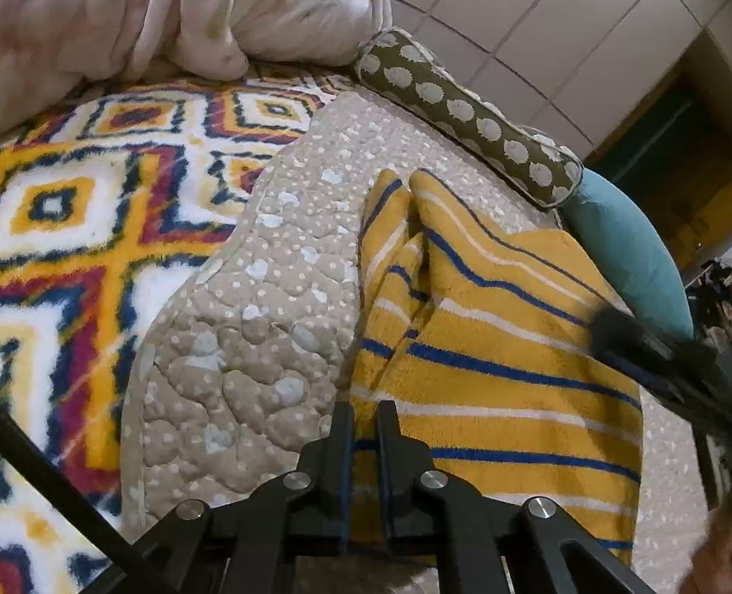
Operator: Distance of point (348, 109) from the lens?
A. 0.379 meters B. 0.186 meters C. 0.774 meters
Robot: A
Operator: How far is point (319, 127) from me, looking through this camera?
A. 0.587 meters B. 0.307 meters
Robot: B
Operator: Which is closer: point (336, 363), point (275, 241)?
A. point (336, 363) B. point (275, 241)
Robot: A
Operator: i need the depth for point (288, 308)
A. 0.099 meters B. 0.162 meters
Robot: B
Operator: Please tell me the depth of point (193, 233) as seen from the camera.
A. 0.082 meters B. 0.041 meters C. 0.163 meters
Robot: C
Operator: Point (362, 103) is how far from the camera?
A. 0.211 meters B. 0.419 meters C. 0.149 meters D. 0.297 meters
Robot: B
Operator: how far point (348, 109) from point (336, 363)
A. 0.180 meters B. 0.342 meters
Robot: B
